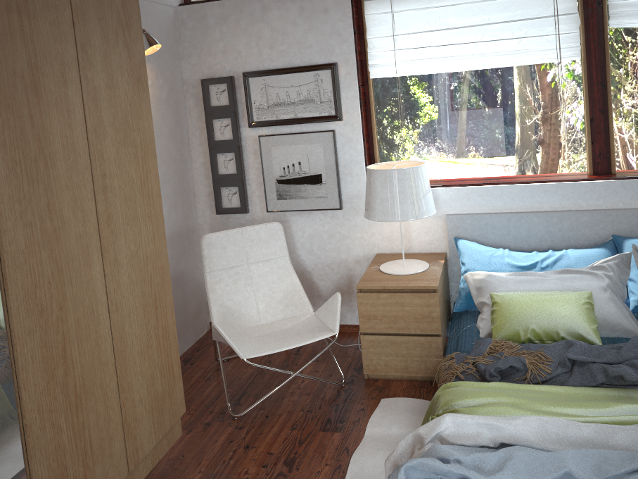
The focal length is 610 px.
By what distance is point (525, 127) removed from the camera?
3600mm

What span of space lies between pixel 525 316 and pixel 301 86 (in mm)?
1855

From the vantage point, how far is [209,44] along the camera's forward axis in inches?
151

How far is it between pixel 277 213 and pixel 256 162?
0.36 metres

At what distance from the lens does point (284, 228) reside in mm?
4032

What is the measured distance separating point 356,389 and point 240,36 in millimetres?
2207

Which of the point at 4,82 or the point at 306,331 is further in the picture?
the point at 306,331

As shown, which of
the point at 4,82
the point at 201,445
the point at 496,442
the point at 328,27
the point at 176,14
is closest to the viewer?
the point at 4,82

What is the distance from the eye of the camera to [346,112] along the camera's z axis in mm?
3724

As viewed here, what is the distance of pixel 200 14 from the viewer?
12.5 feet

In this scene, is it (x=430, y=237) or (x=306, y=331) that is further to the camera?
(x=430, y=237)

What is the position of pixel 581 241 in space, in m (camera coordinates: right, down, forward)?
(1.48, 0.01, 3.52)

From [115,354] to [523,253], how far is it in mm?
2223

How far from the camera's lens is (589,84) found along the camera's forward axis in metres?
3.44

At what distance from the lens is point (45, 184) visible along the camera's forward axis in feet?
6.33

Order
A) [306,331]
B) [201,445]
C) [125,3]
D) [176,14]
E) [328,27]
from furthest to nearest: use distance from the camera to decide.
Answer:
[176,14], [328,27], [306,331], [201,445], [125,3]

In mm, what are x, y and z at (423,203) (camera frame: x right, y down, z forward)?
(563, -192, 3312)

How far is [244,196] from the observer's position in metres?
4.01

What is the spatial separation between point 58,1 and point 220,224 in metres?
2.32

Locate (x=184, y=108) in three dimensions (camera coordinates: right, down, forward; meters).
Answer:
(-0.89, -0.86, 3.98)

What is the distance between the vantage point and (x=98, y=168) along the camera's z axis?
2180mm

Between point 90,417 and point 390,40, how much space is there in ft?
8.58

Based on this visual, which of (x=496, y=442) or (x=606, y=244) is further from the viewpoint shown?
(x=606, y=244)
